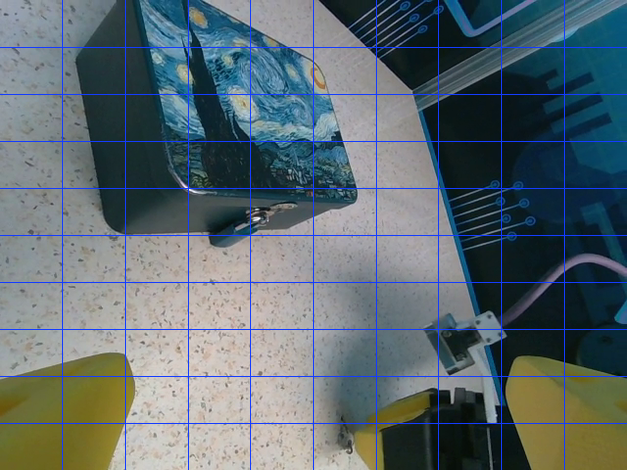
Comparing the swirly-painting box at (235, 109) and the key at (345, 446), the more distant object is the key.
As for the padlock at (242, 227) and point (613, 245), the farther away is point (613, 245).
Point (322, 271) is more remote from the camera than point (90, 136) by 5.8 inches.
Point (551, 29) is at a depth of 28.4 inches.
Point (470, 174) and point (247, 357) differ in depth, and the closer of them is point (247, 357).
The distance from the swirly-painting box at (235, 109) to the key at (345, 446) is 11.0 inches.
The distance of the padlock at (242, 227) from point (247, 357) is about 3.6 inches.
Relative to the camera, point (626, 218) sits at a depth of 25.0 inches.
